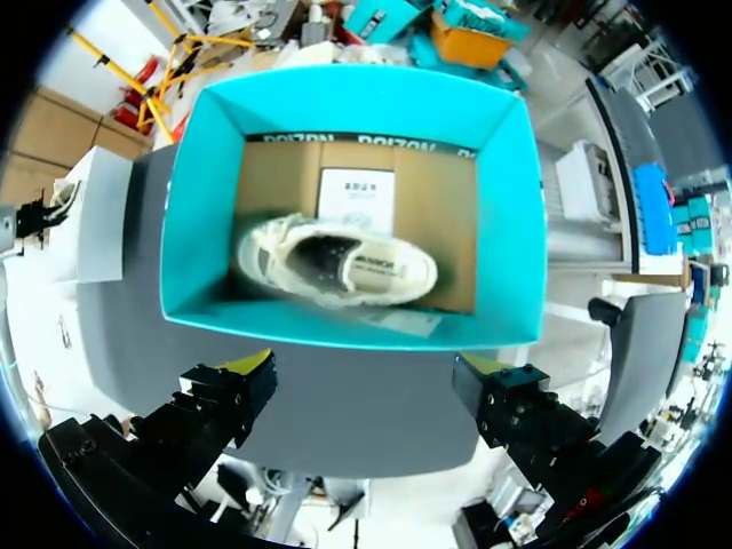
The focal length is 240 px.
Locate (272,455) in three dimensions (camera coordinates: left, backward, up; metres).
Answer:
(0.185, -0.349, -0.364)

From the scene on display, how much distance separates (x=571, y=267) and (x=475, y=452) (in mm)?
503

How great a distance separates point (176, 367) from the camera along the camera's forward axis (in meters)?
0.34

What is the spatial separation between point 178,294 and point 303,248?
16.3 cm

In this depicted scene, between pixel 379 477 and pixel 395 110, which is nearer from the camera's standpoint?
pixel 395 110

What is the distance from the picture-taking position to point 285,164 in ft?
1.12

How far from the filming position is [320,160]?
1.122 ft

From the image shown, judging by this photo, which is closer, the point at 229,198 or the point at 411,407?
the point at 229,198

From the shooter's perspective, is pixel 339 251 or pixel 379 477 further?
pixel 379 477

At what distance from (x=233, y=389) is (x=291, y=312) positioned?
210mm

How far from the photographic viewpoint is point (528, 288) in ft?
0.71

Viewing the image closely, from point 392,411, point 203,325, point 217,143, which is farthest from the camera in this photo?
point 392,411

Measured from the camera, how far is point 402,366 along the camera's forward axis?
0.35 m

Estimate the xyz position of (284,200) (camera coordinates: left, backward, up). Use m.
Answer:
(0.125, -0.344, 0.106)

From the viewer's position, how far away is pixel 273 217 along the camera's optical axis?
1.128 feet

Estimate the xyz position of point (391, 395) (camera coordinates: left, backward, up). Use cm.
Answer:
(-4.0, -35.0, -19.8)

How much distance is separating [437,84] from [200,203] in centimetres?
32.0

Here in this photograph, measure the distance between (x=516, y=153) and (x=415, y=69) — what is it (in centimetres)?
15.4

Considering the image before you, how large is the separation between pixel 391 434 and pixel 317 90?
525 mm

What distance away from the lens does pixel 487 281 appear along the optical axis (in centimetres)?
30.7

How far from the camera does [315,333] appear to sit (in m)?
0.21

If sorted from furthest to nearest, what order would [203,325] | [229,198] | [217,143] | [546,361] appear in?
1. [546,361]
2. [229,198]
3. [217,143]
4. [203,325]

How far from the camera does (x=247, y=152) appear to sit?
13.20 inches
